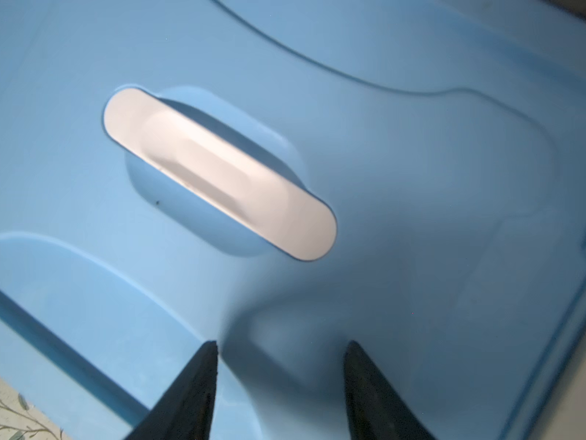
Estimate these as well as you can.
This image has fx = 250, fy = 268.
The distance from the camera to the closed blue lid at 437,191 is 10.0cm.
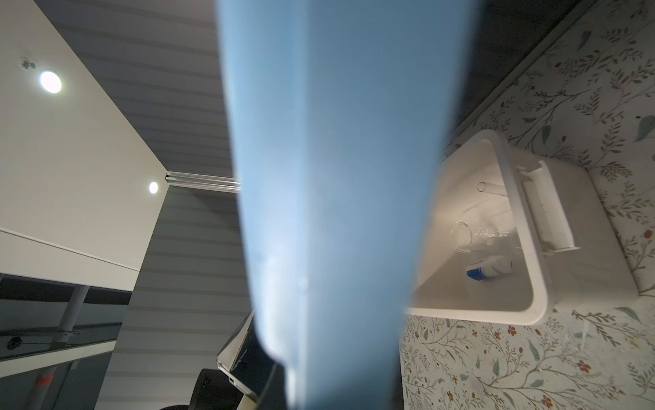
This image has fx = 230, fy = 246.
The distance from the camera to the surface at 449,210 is 54.2cm.
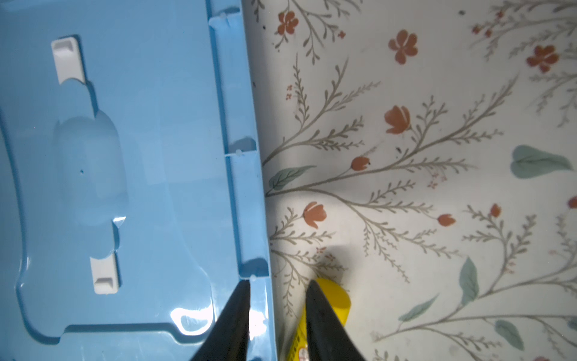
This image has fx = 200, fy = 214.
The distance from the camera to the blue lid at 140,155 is 13.6cm.
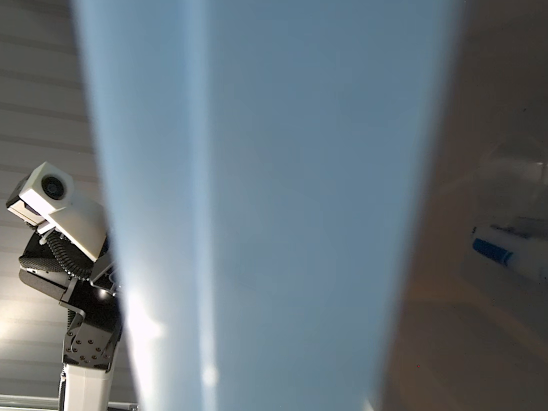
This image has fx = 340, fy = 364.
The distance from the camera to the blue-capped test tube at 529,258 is 27.7cm.
